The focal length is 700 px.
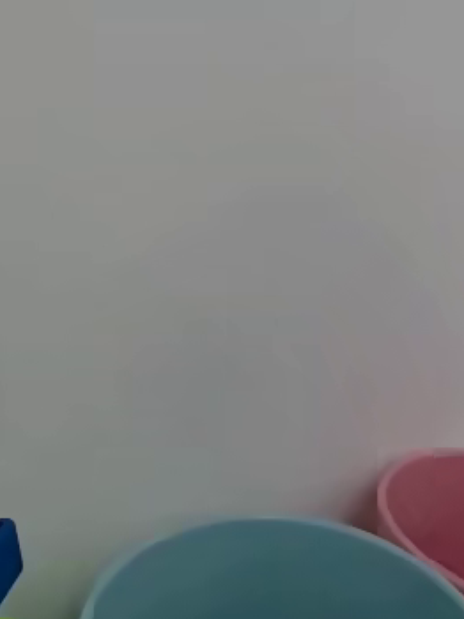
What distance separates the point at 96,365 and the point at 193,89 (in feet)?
0.398

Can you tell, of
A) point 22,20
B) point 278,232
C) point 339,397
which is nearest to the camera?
point 22,20

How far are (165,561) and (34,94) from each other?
0.210 metres

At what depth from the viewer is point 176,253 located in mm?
304

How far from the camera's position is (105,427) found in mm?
312

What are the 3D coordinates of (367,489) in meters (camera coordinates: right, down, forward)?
(0.083, 0.110, 0.417)

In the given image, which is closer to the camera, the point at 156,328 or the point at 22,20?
the point at 22,20

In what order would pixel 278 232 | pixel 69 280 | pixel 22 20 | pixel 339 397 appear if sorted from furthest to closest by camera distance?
pixel 339 397 → pixel 278 232 → pixel 69 280 → pixel 22 20

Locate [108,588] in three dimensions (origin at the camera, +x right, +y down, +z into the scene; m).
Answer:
(-0.051, 0.117, 0.291)

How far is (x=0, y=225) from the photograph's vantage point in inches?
10.41

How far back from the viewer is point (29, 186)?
0.265m

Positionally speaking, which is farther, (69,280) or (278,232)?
(278,232)

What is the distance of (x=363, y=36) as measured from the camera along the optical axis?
0.319 meters

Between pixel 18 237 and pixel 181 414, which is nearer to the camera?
pixel 18 237

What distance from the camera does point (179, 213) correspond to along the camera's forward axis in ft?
0.982

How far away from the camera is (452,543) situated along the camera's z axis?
44.2 cm

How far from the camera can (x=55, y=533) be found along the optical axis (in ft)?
1.031

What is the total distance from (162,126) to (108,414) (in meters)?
0.125

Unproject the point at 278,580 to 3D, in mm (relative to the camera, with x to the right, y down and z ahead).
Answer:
(24, 138, 346)

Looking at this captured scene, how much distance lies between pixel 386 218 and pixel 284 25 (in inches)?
4.40

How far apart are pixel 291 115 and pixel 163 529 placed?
207 mm

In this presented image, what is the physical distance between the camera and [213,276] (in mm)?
317
